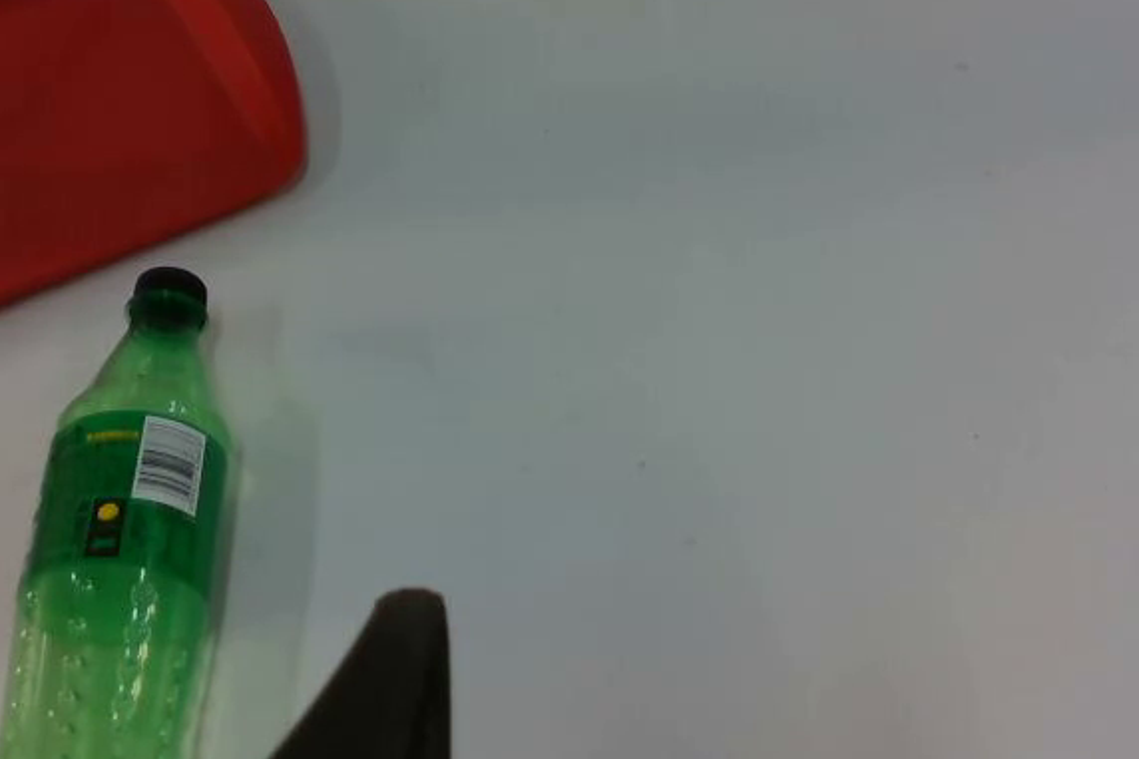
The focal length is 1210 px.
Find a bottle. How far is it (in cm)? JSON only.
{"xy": [110, 654], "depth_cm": 37.8}
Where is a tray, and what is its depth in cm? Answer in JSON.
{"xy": [84, 96], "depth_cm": 62.8}
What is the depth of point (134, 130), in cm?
60.8
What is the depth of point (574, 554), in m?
0.44
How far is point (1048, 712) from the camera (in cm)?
39.2
